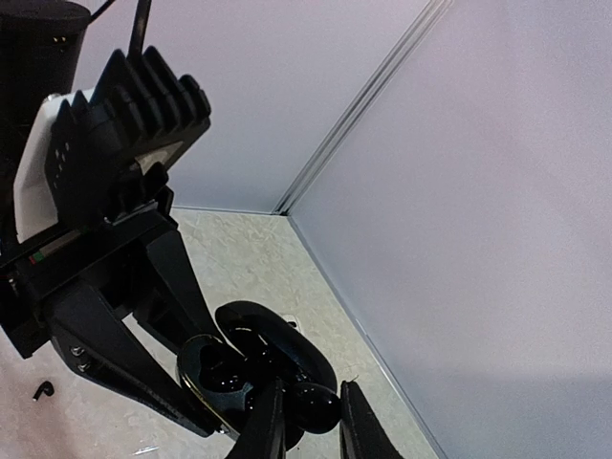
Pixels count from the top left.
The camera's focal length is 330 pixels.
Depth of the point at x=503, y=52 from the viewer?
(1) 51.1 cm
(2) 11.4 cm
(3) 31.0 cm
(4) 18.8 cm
1
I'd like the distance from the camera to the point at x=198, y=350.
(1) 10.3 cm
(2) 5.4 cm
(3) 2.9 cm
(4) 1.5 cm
1
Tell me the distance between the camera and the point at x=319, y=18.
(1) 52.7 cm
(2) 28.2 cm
1
